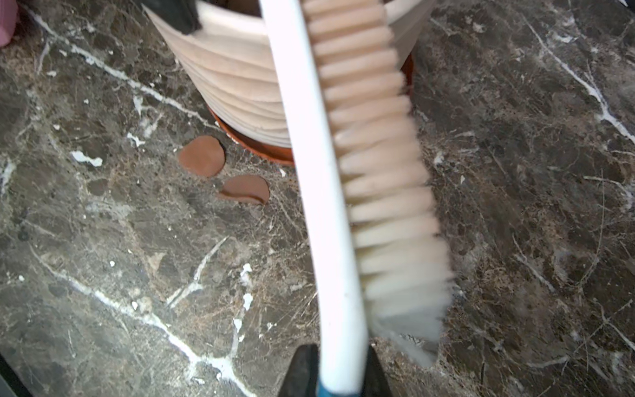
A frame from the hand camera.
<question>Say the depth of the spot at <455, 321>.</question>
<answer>It's roughly 288 mm from the lens.</answer>
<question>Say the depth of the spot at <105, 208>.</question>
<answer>It's roughly 291 mm from the lens.</answer>
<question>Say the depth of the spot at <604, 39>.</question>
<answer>It's roughly 353 mm from the lens.</answer>
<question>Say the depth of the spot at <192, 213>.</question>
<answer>It's roughly 294 mm from the lens.</answer>
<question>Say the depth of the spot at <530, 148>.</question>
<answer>It's roughly 322 mm from the lens.</answer>
